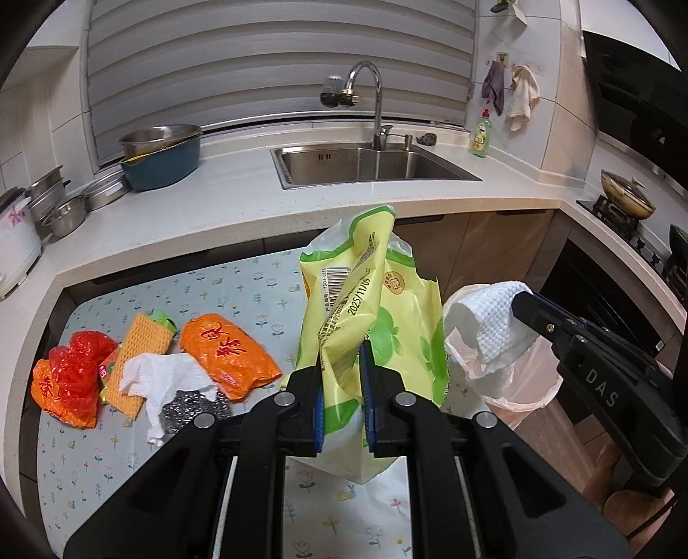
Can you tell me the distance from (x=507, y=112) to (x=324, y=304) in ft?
3.996

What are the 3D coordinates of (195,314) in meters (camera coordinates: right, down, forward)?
(-0.225, 0.054, 0.352)

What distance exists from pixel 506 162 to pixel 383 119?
1.843 ft

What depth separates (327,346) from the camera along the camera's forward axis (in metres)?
0.102

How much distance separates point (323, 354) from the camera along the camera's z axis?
9.9 centimetres

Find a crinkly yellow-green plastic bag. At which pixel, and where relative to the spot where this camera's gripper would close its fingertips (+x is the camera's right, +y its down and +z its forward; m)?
(370, 310), offset (0.011, -0.021, -0.015)

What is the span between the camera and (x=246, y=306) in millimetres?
370

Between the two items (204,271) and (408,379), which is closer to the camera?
(408,379)

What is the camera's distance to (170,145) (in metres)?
0.523

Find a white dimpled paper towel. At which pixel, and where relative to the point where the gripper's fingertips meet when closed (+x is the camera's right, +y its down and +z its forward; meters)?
(495, 318), offset (0.097, -0.009, 0.020)

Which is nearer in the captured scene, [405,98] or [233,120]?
[233,120]

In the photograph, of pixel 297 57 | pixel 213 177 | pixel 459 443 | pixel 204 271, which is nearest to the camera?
pixel 459 443

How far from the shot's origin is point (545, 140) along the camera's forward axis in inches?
27.28

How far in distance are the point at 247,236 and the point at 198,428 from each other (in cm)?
42.5

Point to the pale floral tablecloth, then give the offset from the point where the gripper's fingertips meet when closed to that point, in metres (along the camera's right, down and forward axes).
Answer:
(224,297), offset (-0.188, -0.006, 0.252)

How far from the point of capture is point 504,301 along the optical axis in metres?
0.150

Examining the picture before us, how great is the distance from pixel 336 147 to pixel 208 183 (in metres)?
0.492

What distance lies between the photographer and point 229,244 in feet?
1.447

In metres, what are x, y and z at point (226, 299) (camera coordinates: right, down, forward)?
(-0.182, 0.031, 0.379)

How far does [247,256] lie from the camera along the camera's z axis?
0.480 m
